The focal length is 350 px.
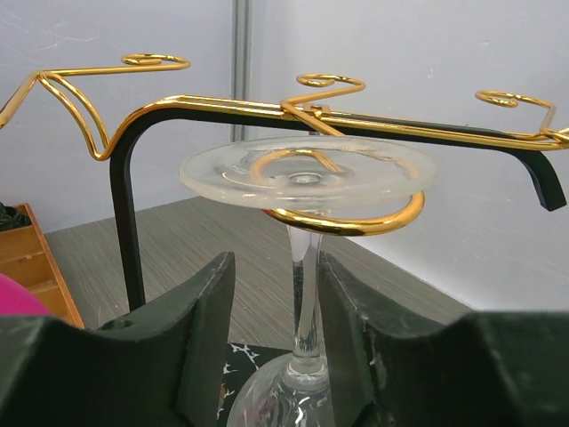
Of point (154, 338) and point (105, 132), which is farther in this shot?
point (105, 132)

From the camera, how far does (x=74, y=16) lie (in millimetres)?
538

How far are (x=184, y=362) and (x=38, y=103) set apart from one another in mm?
632

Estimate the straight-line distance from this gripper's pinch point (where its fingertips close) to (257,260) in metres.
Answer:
0.412

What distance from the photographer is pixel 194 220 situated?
2.159 feet

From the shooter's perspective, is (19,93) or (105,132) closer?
(19,93)

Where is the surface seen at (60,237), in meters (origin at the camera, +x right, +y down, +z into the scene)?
(-0.365, 0.032, 0.575)

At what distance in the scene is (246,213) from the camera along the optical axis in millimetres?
697

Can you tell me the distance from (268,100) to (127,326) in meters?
0.718

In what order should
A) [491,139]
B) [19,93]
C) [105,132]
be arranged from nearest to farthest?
1. [19,93]
2. [491,139]
3. [105,132]

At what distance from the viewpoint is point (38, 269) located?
1.486ft

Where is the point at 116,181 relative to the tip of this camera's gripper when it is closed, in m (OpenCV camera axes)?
(-0.102, -0.041, 0.074)

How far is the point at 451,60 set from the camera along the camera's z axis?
45.5cm

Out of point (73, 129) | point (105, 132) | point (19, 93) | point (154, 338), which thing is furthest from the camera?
point (73, 129)

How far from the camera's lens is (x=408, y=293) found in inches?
20.07

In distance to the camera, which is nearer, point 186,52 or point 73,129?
point 73,129

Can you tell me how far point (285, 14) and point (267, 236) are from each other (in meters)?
0.411

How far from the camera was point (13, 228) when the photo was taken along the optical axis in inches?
19.62

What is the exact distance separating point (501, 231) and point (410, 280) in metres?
0.145

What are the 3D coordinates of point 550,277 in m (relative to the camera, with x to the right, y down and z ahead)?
(0.340, 0.075, 0.433)

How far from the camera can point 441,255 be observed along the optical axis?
535 mm

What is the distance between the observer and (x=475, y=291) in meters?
0.509

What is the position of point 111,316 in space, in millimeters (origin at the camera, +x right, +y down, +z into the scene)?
(-206, 121, 425)

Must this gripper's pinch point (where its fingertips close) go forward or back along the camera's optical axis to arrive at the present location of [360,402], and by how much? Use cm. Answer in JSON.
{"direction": "back", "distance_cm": 8.0}

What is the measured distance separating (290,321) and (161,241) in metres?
0.272

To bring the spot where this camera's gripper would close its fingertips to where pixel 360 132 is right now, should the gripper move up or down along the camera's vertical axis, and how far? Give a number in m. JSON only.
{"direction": "up", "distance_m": 0.065}

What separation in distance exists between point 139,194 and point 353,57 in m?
0.482
